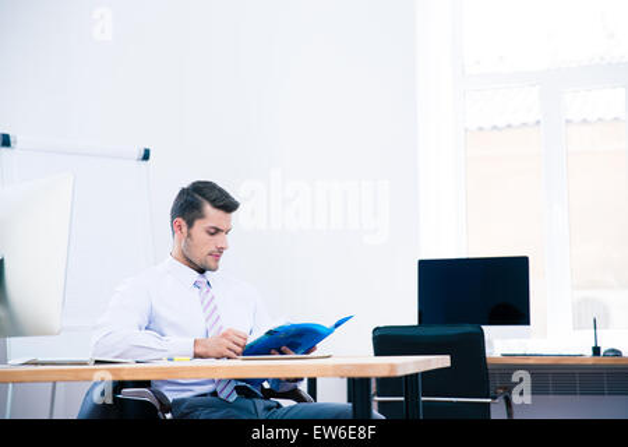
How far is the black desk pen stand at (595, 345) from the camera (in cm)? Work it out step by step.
Opposite edges: (596, 317), (596, 356)
Physical span ~ 17.7 cm
Span in pixels = 356 - 317 = 39 px
Focal length ~ 790 px
Depth = focal length * physical span / span in pixels = 790 * 17.7 / 39 = 358.5 cm
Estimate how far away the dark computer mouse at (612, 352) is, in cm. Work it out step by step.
Opposite edges: (602, 352), (622, 353)
Physical span ~ 9.0 cm
Span in pixels = sqrt((622 - 602)**2 + (353 - 352)**2) = 20 px
Depth = focal length * physical span / span in pixels = 790 * 9.0 / 20 = 355.5 cm
